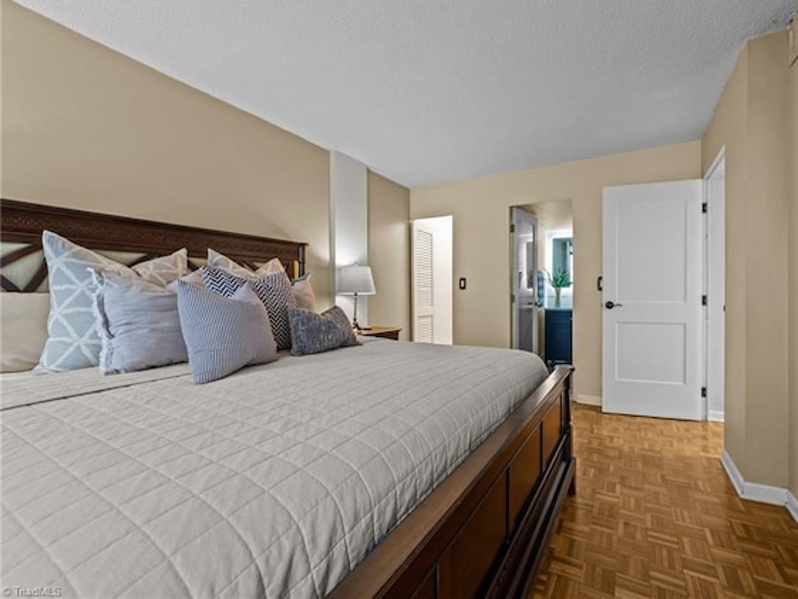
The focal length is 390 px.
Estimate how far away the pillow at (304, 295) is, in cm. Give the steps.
Edge pixels: (305, 275), (313, 311)
Physical size: about 22.3 cm
Size in pixels = sqrt((313 - 305)^2 + (311 - 275)^2) = 37 px
Distance from the camera = focal length * physical size / size in pixels = 390 * 22.3 / 37 = 235.1 cm
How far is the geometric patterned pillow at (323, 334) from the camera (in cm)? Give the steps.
Edge pixels: (289, 334), (356, 334)
Physical size: about 34.6 cm
Size in pixels = 356 - 289 = 67 px
Distance from the camera = focal length * physical size / size in pixels = 390 * 34.6 / 67 = 201.4 cm
